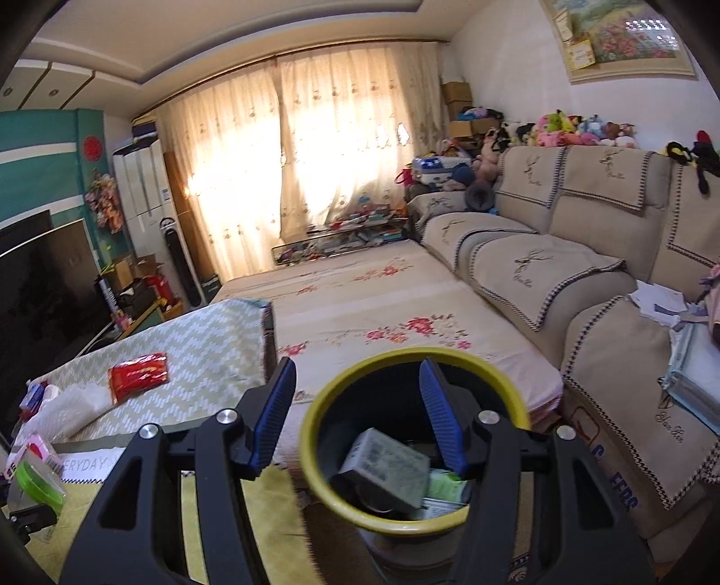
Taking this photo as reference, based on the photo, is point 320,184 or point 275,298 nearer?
point 275,298

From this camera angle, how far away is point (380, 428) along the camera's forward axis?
0.351 m

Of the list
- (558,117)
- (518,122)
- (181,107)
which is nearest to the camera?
(558,117)

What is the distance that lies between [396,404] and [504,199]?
1940 mm

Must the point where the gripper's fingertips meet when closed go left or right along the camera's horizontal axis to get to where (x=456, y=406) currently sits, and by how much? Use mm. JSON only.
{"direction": "right", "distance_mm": 31}

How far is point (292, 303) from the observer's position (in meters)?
1.753

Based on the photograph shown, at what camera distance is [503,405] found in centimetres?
25.8

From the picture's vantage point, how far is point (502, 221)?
1.575 metres

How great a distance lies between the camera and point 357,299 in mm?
1643

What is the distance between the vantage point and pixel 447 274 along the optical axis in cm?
169.2

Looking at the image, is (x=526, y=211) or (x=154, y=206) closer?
(x=526, y=211)

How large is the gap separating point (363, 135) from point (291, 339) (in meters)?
2.180

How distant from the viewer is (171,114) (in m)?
2.005

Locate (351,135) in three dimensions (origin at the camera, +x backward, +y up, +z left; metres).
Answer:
(-2.456, 1.609, 0.071)

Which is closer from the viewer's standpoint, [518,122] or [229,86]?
[518,122]

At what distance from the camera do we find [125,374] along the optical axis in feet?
0.921

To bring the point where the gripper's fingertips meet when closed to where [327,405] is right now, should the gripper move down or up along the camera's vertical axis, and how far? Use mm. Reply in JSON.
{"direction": "down", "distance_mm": 92}

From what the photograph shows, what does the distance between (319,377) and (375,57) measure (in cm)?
297.5

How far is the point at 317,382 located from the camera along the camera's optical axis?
104.5 cm

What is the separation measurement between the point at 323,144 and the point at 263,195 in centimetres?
80.7

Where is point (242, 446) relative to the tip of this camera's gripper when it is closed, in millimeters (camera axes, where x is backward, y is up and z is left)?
(64, -6, 34)

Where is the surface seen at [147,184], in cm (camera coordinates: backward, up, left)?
(-189.5, 105.6, 199.8)

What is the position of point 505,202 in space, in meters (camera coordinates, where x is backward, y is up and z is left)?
(-1.754, 0.685, -1.082)

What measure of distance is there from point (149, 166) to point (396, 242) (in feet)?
8.296

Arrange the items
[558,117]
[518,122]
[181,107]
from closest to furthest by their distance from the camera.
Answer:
[558,117], [518,122], [181,107]

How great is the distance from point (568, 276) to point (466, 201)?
1318 millimetres

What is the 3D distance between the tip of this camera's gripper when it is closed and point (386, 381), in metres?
0.237
